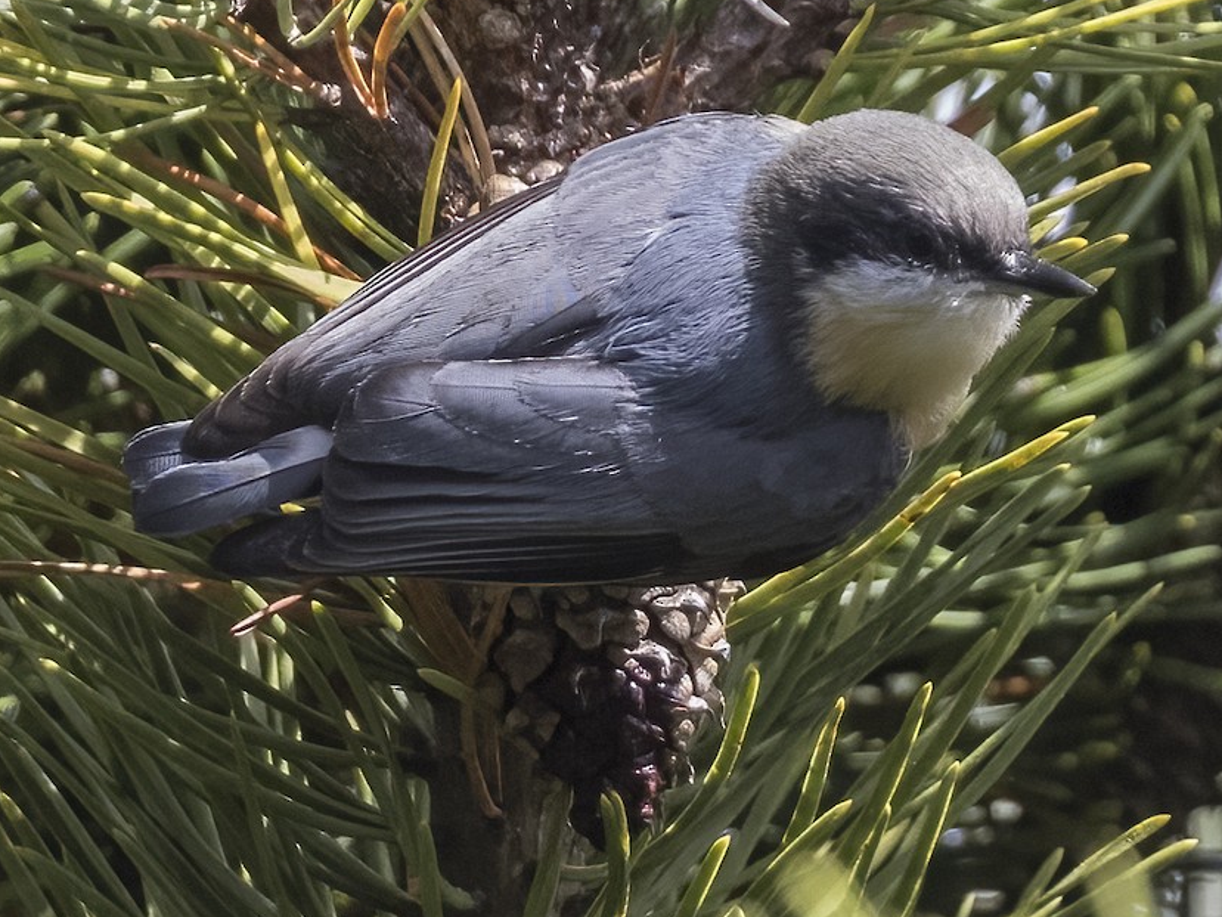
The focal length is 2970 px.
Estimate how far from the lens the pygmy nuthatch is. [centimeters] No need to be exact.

31

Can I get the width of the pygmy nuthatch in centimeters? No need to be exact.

4

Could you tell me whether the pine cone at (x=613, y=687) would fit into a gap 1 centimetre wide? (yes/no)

no

